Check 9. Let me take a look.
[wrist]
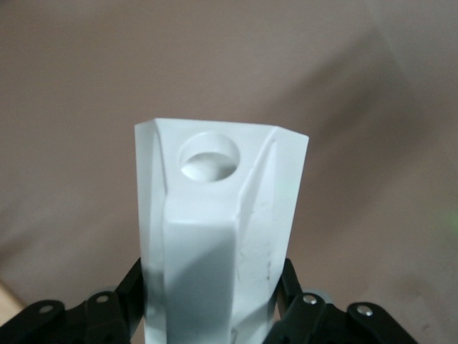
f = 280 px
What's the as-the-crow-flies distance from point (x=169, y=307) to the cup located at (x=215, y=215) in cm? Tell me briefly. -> 4.2cm
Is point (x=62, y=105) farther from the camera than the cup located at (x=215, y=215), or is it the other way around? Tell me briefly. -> Point (x=62, y=105).
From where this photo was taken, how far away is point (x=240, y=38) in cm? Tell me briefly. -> The depth is 52.3cm.
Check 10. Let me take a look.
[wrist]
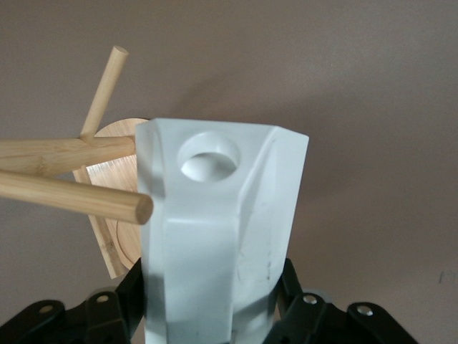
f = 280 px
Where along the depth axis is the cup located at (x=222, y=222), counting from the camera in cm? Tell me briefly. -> The depth is 9.3cm.
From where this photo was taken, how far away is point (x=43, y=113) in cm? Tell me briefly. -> Around 34.3cm.
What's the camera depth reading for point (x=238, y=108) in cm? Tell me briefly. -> Close to 36.3cm.
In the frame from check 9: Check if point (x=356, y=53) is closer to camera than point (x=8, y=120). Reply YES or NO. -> NO
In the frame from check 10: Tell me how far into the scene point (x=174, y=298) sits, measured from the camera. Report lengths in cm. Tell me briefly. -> The depth is 10.2cm.
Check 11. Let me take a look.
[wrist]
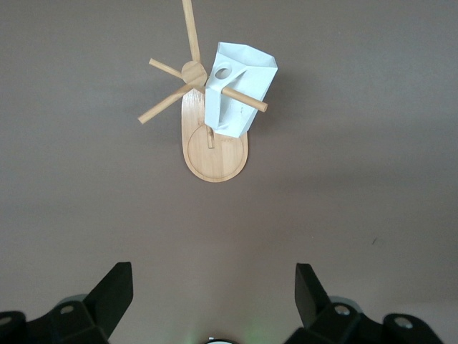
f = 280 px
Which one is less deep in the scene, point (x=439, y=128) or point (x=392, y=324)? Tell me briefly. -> Point (x=392, y=324) is in front.
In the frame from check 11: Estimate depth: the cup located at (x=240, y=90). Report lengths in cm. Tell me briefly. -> 32.7cm, roughly.
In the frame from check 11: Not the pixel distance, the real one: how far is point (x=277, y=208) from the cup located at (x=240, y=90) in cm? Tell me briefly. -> Just about 36.2cm.
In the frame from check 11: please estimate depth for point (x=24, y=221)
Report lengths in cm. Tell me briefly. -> 63.9cm.
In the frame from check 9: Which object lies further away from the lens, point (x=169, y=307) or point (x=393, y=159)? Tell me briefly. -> point (x=393, y=159)
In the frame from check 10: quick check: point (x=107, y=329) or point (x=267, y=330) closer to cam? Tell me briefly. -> I'd say point (x=107, y=329).
